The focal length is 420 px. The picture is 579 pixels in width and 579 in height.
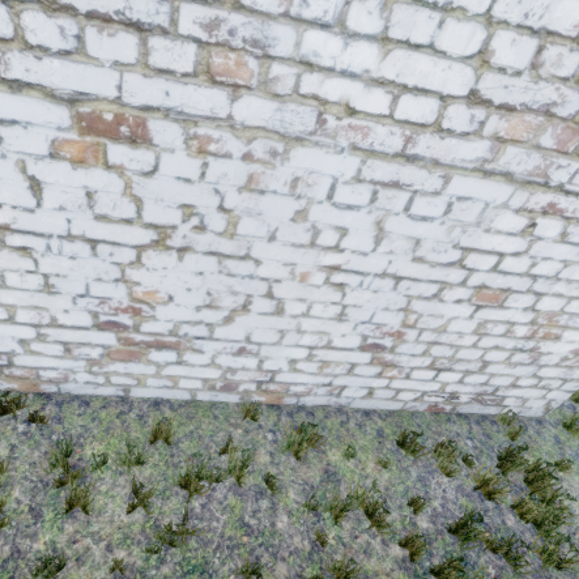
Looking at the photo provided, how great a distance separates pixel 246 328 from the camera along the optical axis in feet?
15.6

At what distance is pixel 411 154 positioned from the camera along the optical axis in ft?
12.2

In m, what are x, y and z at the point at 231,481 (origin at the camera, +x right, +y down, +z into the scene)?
(-0.70, 2.24, 4.85)

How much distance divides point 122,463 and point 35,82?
12.6ft

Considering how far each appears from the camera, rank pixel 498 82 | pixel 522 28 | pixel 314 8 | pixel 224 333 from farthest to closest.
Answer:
pixel 224 333, pixel 498 82, pixel 522 28, pixel 314 8

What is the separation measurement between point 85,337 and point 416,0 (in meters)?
4.26

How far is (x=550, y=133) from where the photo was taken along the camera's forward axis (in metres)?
3.85

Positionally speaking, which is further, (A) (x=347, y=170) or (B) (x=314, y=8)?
(A) (x=347, y=170)

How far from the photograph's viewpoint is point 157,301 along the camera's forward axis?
14.0 feet

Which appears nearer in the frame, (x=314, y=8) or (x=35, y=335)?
(x=314, y=8)

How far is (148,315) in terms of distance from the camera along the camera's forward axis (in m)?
4.37

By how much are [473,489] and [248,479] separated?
9.70 feet

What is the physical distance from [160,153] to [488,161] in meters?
2.84

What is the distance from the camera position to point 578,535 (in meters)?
5.82

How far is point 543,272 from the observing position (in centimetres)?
500

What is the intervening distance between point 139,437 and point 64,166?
3261 millimetres

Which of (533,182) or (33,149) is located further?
(533,182)

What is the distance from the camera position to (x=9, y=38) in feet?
8.37

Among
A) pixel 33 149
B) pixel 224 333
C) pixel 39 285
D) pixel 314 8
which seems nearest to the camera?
pixel 314 8

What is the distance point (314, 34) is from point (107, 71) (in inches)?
57.9

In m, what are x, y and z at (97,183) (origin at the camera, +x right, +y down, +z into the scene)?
(-1.61, -0.89, 3.31)

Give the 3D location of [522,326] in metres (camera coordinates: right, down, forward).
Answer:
(2.83, 0.45, 5.60)

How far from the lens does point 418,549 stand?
16.1 ft
